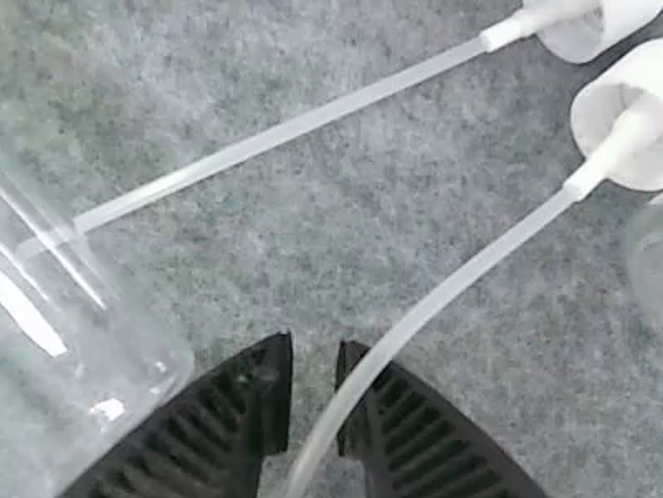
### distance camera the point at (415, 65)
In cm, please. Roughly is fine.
17 cm

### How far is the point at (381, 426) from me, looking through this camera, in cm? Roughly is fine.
11 cm

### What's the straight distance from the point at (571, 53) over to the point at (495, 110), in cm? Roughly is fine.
2 cm

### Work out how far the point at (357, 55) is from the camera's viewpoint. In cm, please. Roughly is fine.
17 cm

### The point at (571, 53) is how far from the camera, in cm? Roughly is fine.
17 cm

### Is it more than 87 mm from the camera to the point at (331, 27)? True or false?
true

